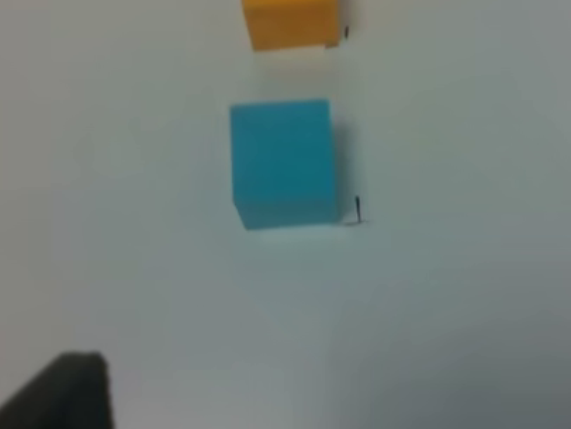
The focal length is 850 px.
From this vantage point, how far off is pixel (560, 411)?
Answer: 339mm
Under 600mm from the camera, pixel (220, 314)? (yes/no)
Answer: yes
Give the depth of pixel (262, 34) relative to the camera.
Answer: 380mm
Find the distance between pixel (384, 237) and the camera.
Answer: 365mm
Pixel (499, 366) is how far from the camera?
Answer: 346mm
